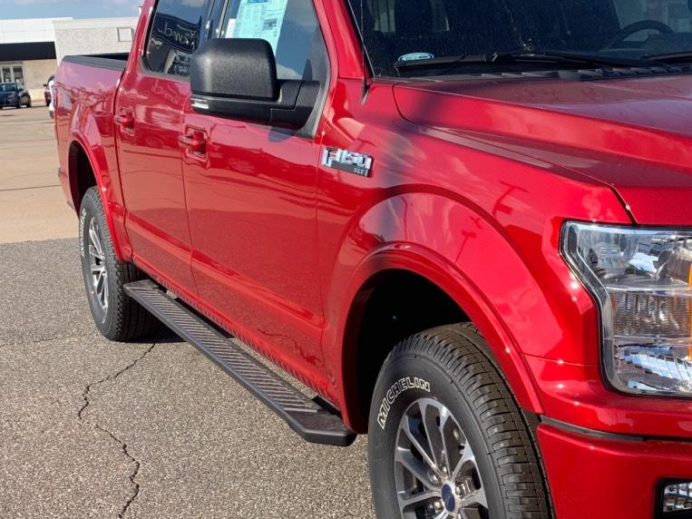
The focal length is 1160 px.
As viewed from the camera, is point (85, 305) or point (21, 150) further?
point (21, 150)

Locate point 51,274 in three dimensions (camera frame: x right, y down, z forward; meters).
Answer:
(-2.12, 0.12, 8.76)

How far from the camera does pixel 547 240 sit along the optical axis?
2402mm

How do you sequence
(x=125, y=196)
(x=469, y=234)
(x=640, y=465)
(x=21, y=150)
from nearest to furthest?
(x=640, y=465) → (x=469, y=234) → (x=125, y=196) → (x=21, y=150)

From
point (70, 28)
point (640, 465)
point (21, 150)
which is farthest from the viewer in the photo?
point (70, 28)

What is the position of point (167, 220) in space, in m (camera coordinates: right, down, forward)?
(-0.74, -0.16, 4.99)

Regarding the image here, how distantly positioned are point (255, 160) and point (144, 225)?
1.60 m

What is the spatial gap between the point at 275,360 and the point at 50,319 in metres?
3.43

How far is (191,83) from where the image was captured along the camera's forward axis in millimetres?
3594

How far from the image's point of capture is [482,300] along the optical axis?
258cm

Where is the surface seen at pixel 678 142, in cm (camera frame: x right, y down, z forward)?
(72, -25, 244)

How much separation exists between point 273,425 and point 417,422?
1947mm

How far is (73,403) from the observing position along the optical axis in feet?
17.8

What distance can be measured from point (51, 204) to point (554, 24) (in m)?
10.6

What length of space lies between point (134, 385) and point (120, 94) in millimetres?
1358

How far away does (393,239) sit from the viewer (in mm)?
2985

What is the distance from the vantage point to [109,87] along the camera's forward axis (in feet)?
18.9

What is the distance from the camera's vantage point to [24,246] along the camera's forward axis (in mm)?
10157

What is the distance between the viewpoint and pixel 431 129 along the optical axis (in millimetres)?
2998

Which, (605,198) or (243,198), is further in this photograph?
(243,198)

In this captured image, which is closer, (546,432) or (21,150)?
(546,432)

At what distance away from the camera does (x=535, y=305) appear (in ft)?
7.93

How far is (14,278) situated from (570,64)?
606 cm
